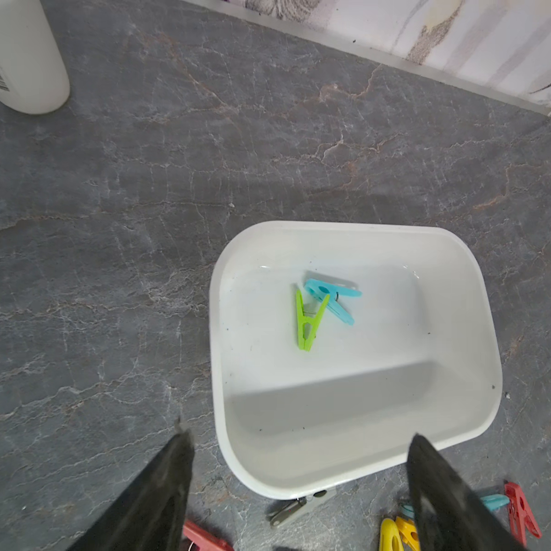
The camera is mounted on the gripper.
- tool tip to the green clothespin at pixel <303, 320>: 0.166 m
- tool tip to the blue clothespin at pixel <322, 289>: 0.189 m
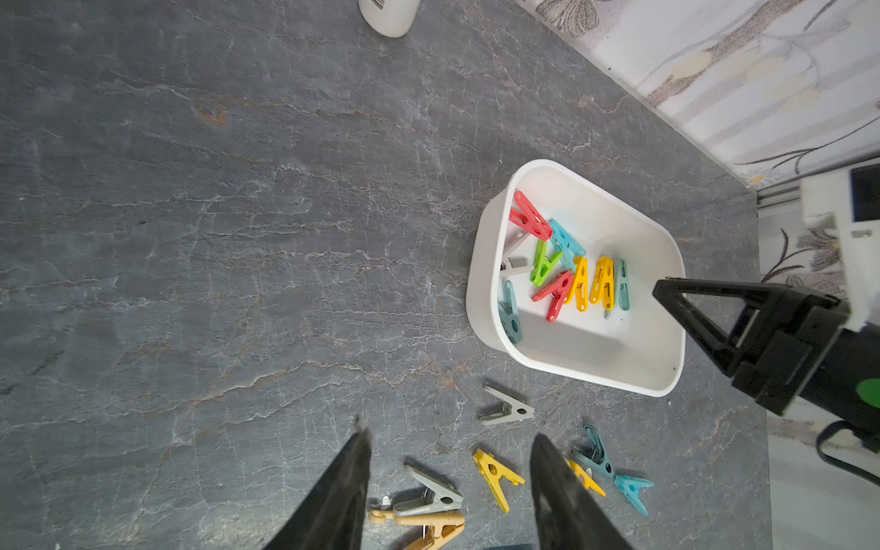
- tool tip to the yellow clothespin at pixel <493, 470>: 0.209 m
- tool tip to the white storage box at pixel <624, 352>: 0.332 m
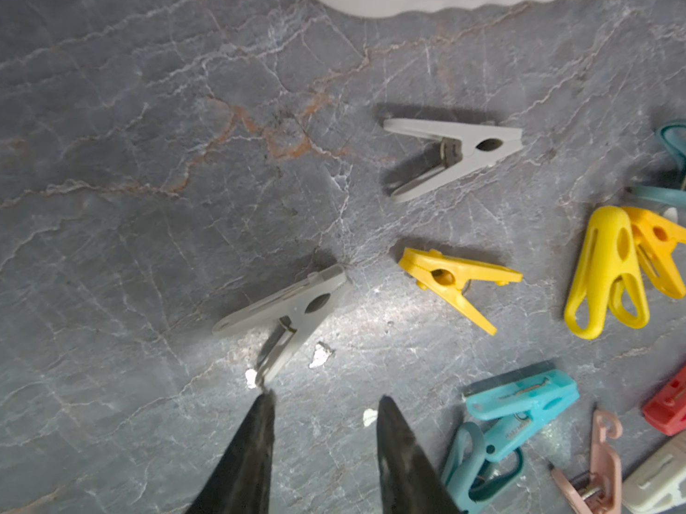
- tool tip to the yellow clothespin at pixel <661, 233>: 0.174 m
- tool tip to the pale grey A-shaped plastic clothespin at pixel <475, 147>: 0.103 m
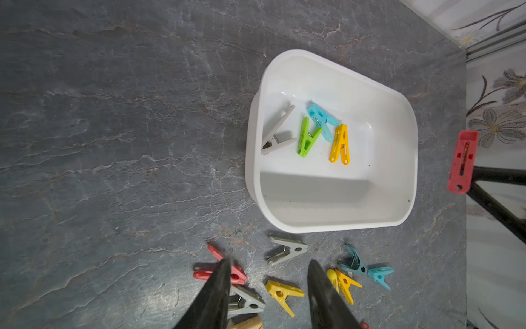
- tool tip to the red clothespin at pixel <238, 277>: 0.127 m
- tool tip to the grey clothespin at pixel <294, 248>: 0.146 m
